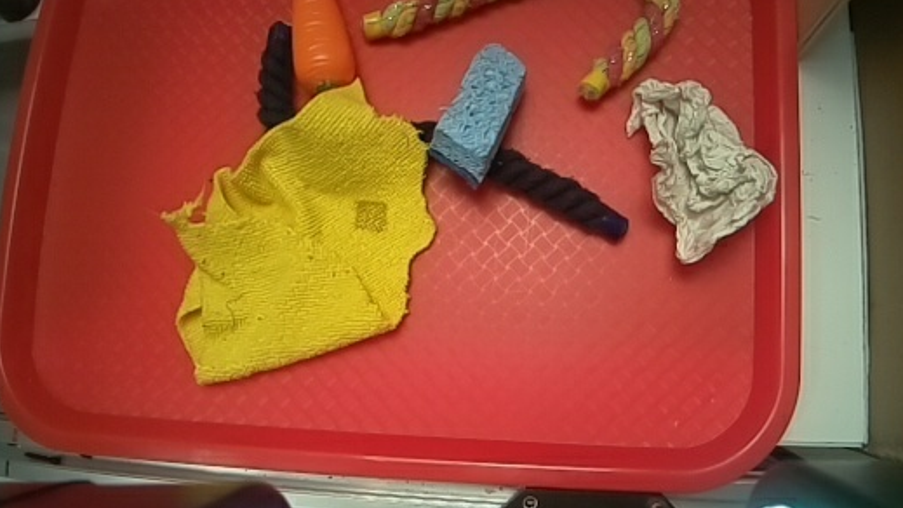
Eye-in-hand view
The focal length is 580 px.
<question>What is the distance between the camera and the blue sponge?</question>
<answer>10.3 inches</answer>
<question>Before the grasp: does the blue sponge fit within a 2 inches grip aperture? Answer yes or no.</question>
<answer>Yes</answer>
